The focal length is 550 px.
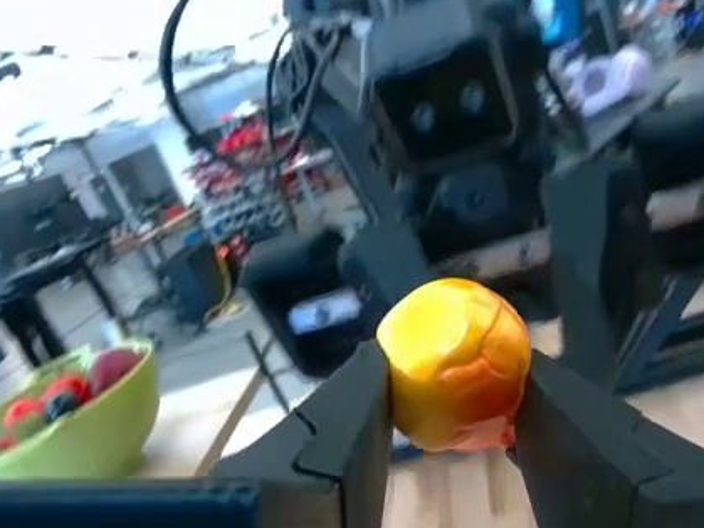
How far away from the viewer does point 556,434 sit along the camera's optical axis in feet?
0.252

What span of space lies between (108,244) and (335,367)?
433.4 cm

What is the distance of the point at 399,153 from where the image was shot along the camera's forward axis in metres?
0.197

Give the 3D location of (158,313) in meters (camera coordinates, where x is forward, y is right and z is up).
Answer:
(4.294, -1.461, -0.380)

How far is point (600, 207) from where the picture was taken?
0.492ft

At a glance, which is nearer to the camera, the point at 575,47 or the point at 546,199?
the point at 546,199

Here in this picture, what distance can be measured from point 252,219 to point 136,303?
1.196 m

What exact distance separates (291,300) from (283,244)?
0.071 feet

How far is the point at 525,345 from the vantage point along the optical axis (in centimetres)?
9.4

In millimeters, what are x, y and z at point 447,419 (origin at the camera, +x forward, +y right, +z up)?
(92, 17, -27)

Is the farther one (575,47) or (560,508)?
(575,47)

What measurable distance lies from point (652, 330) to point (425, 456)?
23.6cm

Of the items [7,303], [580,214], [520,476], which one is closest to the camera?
[580,214]

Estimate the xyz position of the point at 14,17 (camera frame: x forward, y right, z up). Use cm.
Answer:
(388.6, -226.3, 166.0)

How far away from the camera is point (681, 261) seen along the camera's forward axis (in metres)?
0.180

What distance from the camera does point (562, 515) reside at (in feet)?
0.248

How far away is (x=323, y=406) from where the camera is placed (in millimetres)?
78

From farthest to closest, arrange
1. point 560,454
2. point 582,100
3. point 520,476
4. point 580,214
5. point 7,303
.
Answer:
point 7,303, point 582,100, point 520,476, point 580,214, point 560,454

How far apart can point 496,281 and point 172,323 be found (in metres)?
4.378

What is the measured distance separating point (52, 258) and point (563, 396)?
14.075 feet

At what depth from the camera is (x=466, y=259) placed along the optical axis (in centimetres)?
19.6

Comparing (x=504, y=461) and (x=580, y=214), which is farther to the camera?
(x=504, y=461)

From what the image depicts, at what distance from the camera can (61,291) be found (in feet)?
12.907
